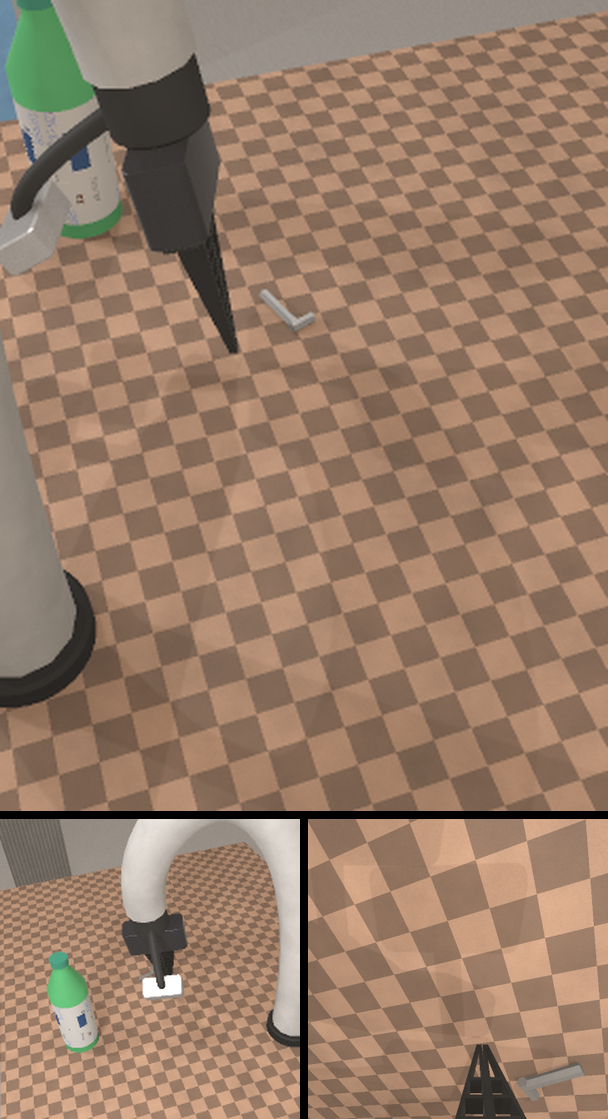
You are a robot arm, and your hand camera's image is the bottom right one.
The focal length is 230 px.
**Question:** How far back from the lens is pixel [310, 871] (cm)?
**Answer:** I'd estimate 12.0 cm.

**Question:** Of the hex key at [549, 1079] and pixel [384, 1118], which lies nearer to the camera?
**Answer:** The hex key at [549, 1079], I think.

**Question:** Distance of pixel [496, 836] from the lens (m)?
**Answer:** I'd estimate 0.097 m.

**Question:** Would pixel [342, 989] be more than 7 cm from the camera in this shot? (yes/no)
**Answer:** Yes.

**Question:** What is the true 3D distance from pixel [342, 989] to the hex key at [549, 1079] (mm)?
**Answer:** I get 161 mm.

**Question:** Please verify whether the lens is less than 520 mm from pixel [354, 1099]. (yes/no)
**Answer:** Yes.

